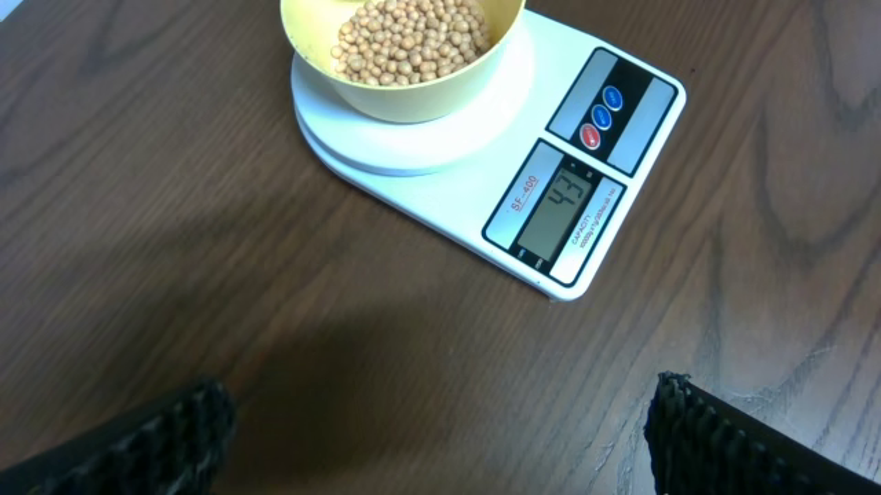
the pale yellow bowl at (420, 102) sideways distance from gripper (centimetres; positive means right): -1
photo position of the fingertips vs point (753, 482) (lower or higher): higher
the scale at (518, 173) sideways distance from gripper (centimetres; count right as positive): 4
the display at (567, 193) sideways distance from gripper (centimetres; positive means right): 7
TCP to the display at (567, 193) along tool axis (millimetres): 161
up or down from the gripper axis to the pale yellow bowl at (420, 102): up
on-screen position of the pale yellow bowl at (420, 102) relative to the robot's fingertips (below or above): above
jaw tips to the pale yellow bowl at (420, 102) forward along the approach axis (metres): 0.15
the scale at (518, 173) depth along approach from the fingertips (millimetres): 169
